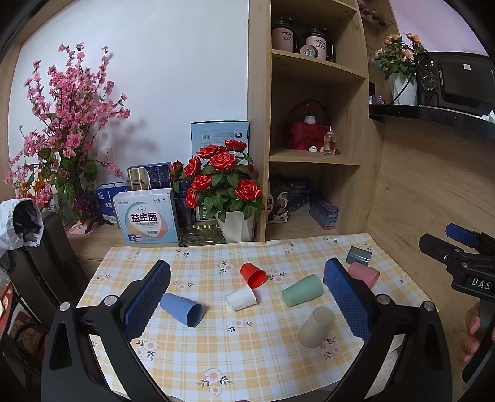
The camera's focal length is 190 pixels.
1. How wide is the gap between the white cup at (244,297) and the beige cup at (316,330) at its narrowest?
About 5.7 inches
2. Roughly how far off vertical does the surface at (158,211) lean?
About 0 deg
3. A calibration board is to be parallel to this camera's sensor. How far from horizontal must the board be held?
About 67 deg
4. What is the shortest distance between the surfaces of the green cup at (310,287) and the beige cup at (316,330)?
About 3.4 inches
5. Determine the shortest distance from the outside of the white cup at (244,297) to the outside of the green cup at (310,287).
About 3.0 inches
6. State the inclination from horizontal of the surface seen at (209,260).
About 0 deg
